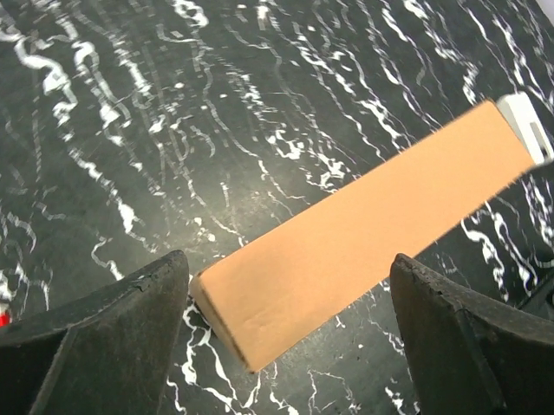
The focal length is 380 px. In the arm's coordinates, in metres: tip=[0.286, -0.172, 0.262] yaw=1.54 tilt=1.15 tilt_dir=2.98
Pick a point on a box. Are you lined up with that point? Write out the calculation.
Box: pixel (286, 282)
Where the gripper would land if it went straight down: (256, 270)
Error right in the picture: about 0.018 m
Error up in the picture: about -0.006 m
Picture right, in the arm's axes = (cos(yaw), sin(yaw)) = (cos(1.54), sin(1.54)) = (0.031, 1.000)
Picture up, in the arm's axes = (-sin(yaw), cos(yaw)) = (-1.000, 0.031)
Move = error right * picture right + error up * picture up = 0.018 * (0.031, 1.000) + (-0.006) * (-1.000, 0.031) = (0.007, 0.018) m
New position = tip + move = (0.286, -0.172) + (0.007, 0.018) = (0.293, -0.154) m
Length of the move = sqrt(0.007^2 + 0.018^2) = 0.019 m
Lined up (within 0.02 m)? 0.019 < 0.02, so yes
